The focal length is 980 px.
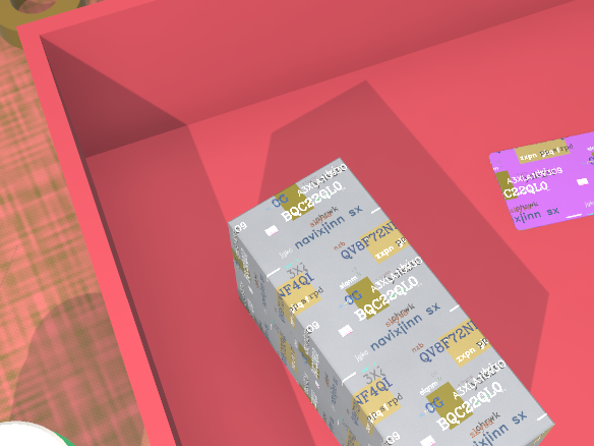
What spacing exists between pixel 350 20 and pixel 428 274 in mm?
191

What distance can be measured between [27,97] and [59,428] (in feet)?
0.71

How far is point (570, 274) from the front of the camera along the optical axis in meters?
0.56

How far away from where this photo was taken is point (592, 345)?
0.54 metres

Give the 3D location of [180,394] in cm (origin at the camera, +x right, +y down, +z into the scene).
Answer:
(-6.2, 9.2, 52.5)

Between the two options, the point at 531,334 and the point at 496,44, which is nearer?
the point at 531,334

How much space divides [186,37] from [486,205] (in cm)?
19.9

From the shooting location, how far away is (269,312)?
0.49m

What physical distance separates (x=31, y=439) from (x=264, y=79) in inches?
10.52

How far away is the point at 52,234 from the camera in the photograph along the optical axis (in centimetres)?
57.4

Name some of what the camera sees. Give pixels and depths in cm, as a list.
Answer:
- card (570, 178): 58.5 cm

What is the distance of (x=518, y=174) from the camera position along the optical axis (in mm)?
586

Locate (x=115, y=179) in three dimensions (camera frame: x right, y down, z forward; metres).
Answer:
(-0.109, -0.026, 0.588)

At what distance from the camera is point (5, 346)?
1.777 feet

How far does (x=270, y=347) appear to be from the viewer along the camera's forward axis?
21.15 inches

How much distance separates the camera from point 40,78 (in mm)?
479

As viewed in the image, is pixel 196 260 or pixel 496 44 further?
pixel 496 44
